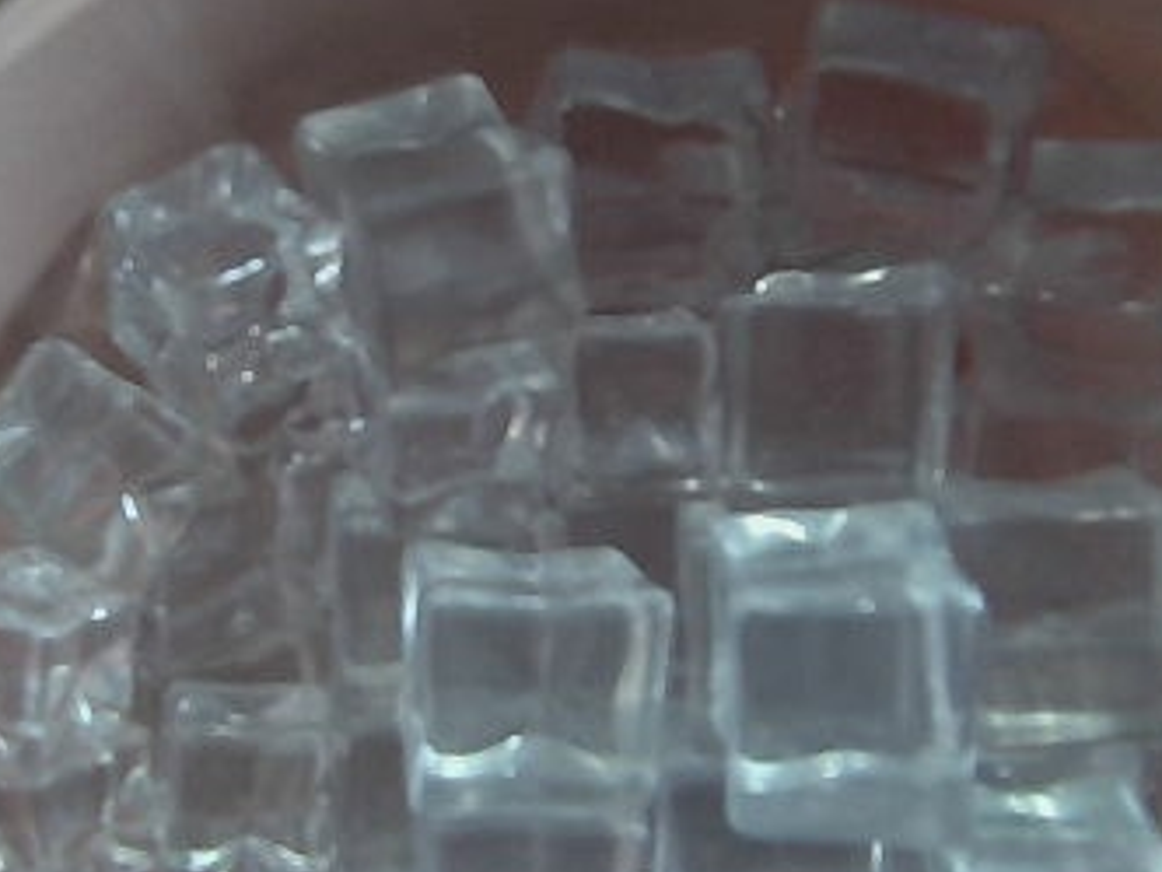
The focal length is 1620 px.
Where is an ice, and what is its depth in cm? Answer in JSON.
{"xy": [656, 131], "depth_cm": 16.7}
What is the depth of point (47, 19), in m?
0.118
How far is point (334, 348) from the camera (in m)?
0.165
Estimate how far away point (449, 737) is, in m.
0.160
